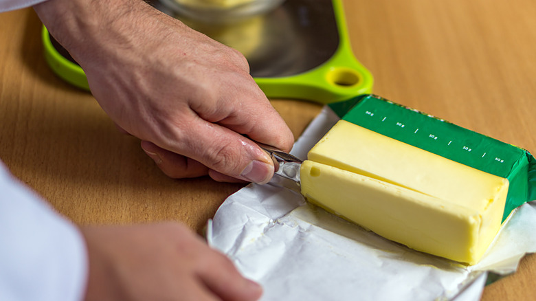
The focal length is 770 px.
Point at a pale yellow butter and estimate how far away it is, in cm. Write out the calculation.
Location: (405, 192)
Edges: (308, 157), (498, 227)
Size in the image = sqrt((498 - 308)^2 + (227 - 157)^2) = 202 px
True size ≈ 9.3 cm
Depth = focal length * true size / size in the image = 770 * 9.3 / 202 = 35.5 cm
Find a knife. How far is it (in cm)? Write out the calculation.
Location: (284, 168)
Edges: (258, 142), (300, 193)
Size in the image = sqrt((300 - 258)^2 + (193 - 142)^2) = 66 px
True size ≈ 3.3 cm
Depth = focal length * true size / size in the image = 770 * 3.3 / 66 = 38.5 cm
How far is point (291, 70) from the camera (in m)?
0.457
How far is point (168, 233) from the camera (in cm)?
29.5
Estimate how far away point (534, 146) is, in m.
0.420
